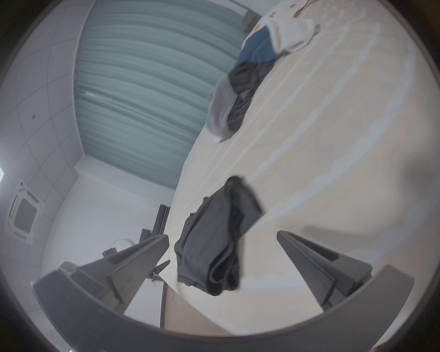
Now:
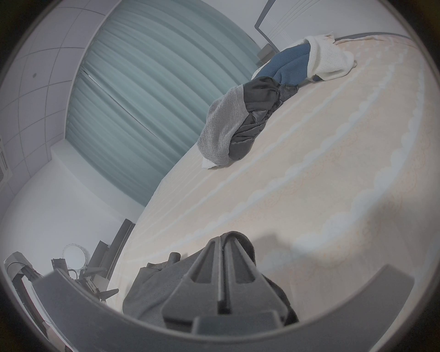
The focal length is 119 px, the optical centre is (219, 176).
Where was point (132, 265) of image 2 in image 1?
[177, 229]
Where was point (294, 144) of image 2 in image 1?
[263, 115]
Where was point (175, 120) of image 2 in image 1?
[182, 106]
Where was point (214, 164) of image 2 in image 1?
[221, 138]
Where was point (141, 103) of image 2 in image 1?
[146, 100]
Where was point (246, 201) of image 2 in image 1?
[239, 156]
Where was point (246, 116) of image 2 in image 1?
[236, 98]
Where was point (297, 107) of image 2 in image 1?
[270, 84]
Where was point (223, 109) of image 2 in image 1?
[217, 99]
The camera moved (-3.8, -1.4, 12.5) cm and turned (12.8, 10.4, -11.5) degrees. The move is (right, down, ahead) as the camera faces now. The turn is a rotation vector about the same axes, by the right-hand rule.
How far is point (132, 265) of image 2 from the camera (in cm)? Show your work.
In image 1: (177, 229)
Lens distortion: too large to triangulate
Estimated depth ≈ 33.9 cm
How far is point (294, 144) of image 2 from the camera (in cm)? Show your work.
In image 1: (263, 115)
Lens distortion: too large to triangulate
Estimated depth ≈ 15.2 cm
